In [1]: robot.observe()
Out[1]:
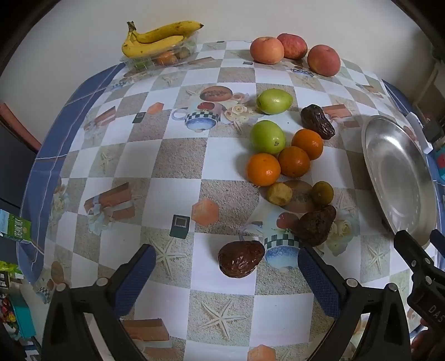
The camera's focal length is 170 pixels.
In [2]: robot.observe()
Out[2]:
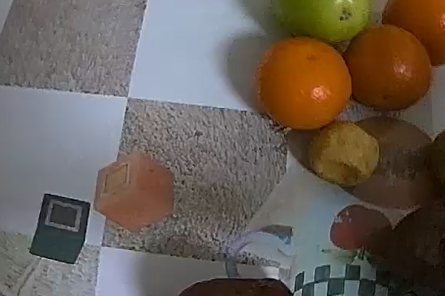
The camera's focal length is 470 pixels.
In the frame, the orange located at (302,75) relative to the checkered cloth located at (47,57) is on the right.
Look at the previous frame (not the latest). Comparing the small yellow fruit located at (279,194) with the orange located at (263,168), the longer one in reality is the orange.
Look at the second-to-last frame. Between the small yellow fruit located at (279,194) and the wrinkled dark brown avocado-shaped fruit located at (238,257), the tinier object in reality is the small yellow fruit.
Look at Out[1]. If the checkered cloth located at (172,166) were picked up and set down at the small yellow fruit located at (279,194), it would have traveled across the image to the right.
